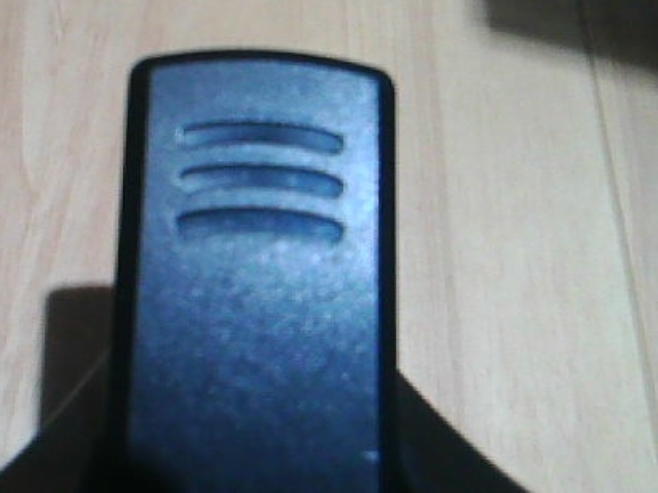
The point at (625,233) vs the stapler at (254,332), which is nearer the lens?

The stapler at (254,332).

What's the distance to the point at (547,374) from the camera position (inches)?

7.1 inches.

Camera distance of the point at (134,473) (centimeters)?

7.4 centimeters.

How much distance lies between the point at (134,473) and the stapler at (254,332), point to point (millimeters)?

17 millimeters.

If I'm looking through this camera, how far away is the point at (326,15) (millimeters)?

199 millimeters.

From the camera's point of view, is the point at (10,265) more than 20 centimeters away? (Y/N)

N.

